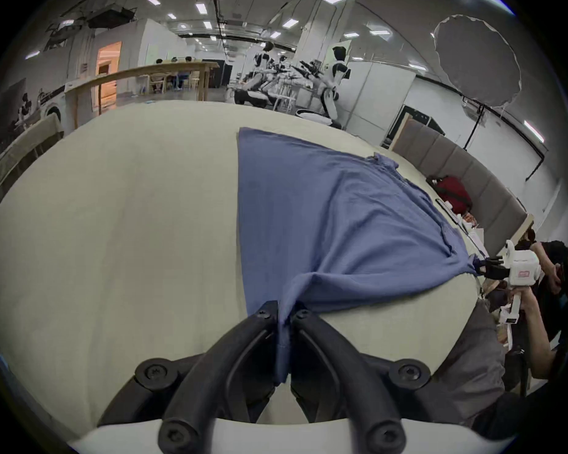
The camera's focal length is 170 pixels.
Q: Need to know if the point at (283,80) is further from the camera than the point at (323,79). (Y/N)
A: Y
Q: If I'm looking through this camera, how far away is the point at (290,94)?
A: About 3.24 meters
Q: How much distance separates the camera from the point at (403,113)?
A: About 3.11 meters
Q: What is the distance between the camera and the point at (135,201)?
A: About 0.15 meters
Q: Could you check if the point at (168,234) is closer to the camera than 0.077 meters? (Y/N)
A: N
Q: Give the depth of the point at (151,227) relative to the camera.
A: About 0.14 meters
